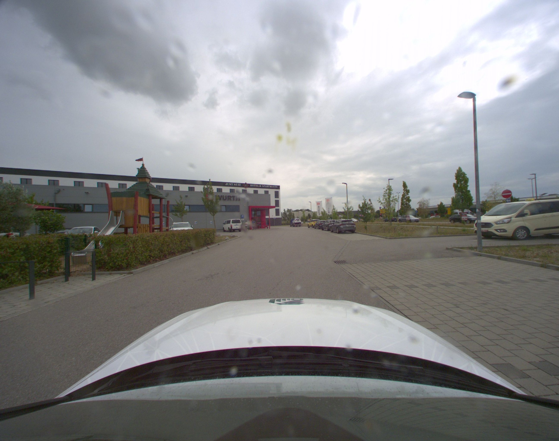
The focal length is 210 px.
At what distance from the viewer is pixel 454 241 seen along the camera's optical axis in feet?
36.6

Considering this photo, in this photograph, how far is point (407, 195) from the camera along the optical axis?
1375 inches

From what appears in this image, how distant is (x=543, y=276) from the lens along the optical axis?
189 inches

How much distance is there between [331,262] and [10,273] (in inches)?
351

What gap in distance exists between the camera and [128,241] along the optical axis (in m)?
6.54

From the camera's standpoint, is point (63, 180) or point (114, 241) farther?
point (63, 180)

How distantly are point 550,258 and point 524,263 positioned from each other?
1.25m

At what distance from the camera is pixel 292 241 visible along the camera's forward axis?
14627 millimetres

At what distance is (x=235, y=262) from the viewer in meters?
7.74

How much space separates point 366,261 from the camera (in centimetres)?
717

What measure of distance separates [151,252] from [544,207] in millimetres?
18313

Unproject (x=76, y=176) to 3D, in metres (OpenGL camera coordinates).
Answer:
(-48.72, 9.97, -49.19)

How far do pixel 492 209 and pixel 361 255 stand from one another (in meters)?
9.88

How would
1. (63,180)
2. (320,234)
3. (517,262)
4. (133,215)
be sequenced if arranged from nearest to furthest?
(517,262), (133,215), (320,234), (63,180)

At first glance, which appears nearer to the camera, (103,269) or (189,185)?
(103,269)

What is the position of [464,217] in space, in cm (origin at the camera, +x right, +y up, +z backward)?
(2078, 16, -2396)

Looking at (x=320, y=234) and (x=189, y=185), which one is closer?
(x=320, y=234)

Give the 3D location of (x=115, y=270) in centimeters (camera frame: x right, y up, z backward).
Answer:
(-521, -158, -650)

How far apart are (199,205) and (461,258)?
3451 centimetres

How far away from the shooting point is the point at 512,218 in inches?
412

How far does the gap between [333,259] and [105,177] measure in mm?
64619

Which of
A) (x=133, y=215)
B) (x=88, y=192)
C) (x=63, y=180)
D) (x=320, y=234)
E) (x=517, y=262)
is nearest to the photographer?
(x=517, y=262)

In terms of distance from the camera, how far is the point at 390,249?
9.33 meters
